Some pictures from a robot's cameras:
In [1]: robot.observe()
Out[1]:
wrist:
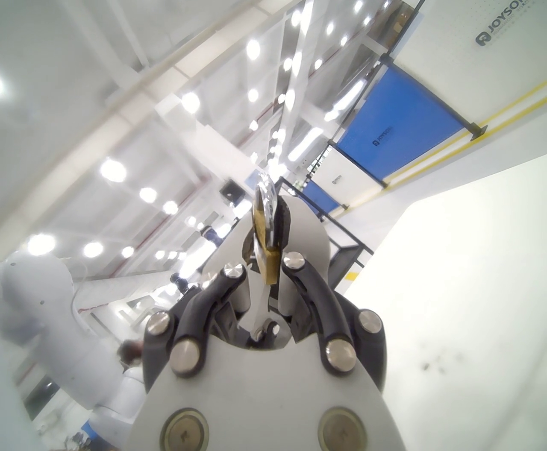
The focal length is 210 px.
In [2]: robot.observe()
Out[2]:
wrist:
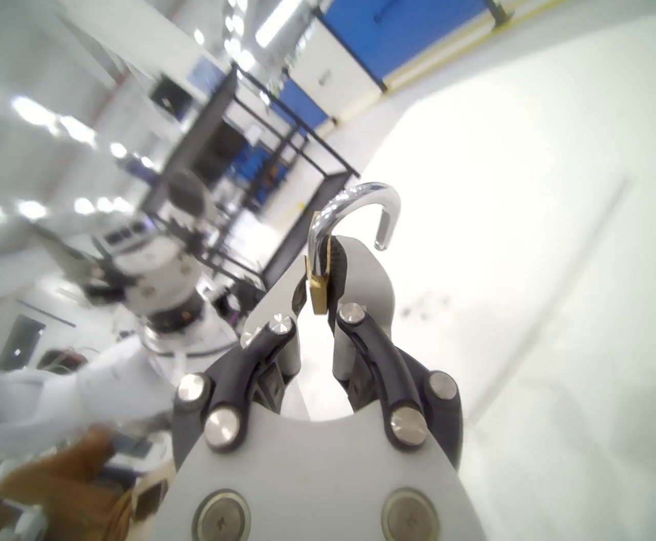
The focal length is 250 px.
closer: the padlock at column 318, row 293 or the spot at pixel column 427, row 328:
The padlock at column 318, row 293
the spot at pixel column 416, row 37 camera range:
2.16 metres
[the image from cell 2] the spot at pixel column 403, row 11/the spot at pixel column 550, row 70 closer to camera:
The spot at pixel column 550, row 70
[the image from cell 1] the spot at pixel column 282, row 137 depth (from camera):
5.98 metres
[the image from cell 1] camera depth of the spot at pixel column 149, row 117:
2.69 metres
